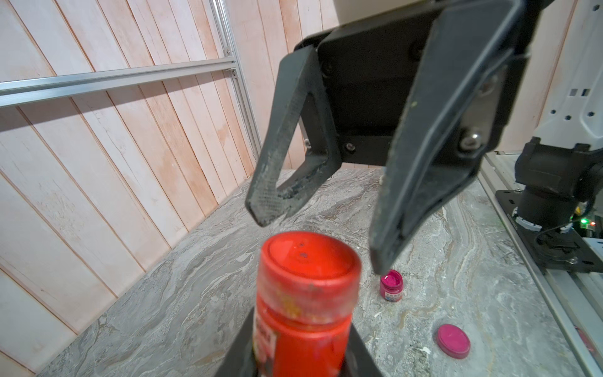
**Question:** Is the distance from the camera to the loose magenta lid at (453, 341) greater than the distance to the open magenta jar at (391, 285)? Answer yes or no.
**Answer:** No

**Question:** Is the distance from the camera to pixel (464, 346) greater than the distance to pixel (123, 346)? Answer yes or no.
**Answer:** No

**Question:** Is the distance from the camera to pixel (216, 94) greater than the distance to pixel (506, 264)? Answer yes or no.
**Answer:** Yes

**Question:** Is the distance from the camera to pixel (143, 41) greater than the distance to pixel (479, 225)? Answer yes or no.
**Answer:** Yes

**Question:** Pixel (83, 39) — depth?
**Answer:** About 39.8 centimetres

**Question:** Please estimate how far the open magenta jar at (391, 285) lies from the loose magenta lid at (453, 341).
**Answer:** About 8.7 centimetres

